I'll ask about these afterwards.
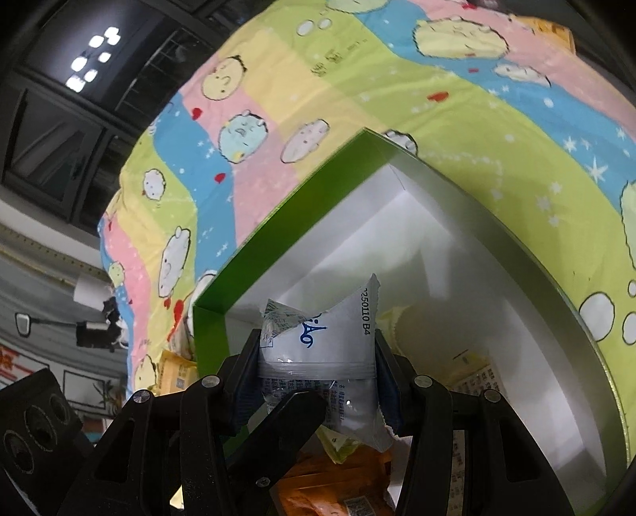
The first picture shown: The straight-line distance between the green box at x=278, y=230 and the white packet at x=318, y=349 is 10.5 cm.
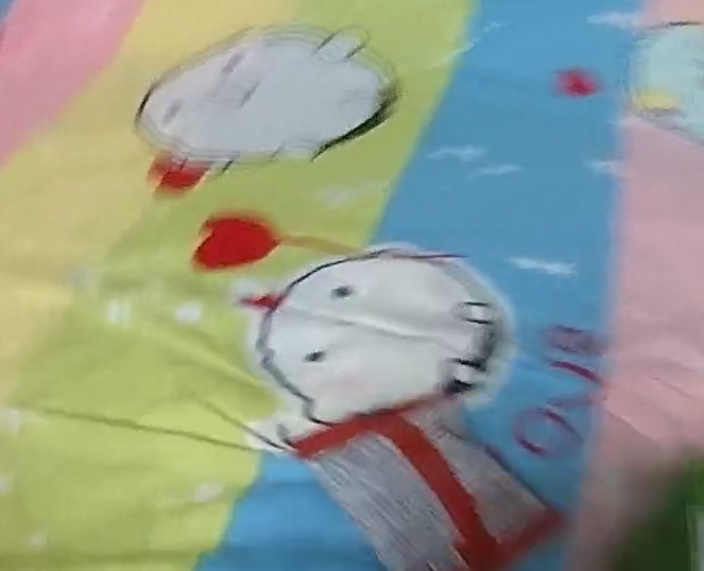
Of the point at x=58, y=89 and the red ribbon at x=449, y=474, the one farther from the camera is the point at x=58, y=89.
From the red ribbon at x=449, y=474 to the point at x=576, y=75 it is 31.6 cm.
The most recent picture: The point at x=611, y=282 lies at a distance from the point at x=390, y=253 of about 10.5 cm.
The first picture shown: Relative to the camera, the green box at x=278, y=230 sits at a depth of 17.2 cm.
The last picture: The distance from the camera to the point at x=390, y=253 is 30.8 cm.
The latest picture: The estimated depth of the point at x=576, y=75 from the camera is 42.1 cm.
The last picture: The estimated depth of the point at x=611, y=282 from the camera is 29.5 cm.
